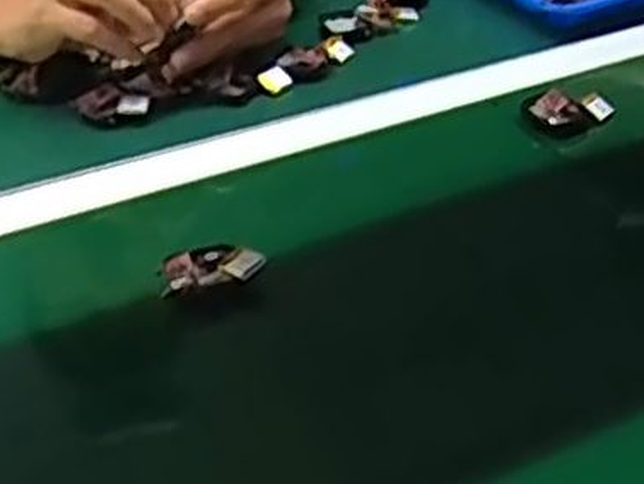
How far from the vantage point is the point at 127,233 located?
33.89 inches

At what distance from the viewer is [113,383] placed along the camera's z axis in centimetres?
116.8

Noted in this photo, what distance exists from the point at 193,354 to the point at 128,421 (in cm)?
9.7

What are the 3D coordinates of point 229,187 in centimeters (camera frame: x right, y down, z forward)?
(-6.7, -4.1, 81.7)

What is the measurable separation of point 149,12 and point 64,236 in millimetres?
203

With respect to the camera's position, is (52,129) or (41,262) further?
(41,262)

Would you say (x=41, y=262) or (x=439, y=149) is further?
(x=41, y=262)

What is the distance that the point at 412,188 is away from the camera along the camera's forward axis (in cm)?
78.5

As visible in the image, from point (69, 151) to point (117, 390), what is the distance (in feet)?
1.58

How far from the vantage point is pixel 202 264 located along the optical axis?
613mm

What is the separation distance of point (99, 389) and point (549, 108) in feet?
2.10

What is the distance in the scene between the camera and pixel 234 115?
770 millimetres

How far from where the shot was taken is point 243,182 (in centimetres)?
81.4

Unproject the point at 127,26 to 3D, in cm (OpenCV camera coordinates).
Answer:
(-12.5, -14.2, 72.5)

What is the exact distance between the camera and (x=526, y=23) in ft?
2.88

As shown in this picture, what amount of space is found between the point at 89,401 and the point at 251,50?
49.9 centimetres

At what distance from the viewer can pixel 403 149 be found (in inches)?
30.37

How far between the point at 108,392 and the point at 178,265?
60.2cm

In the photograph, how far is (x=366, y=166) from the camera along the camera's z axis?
78.6 centimetres

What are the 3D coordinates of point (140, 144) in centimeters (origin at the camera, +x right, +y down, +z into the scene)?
(-12.0, -6.6, 74.7)
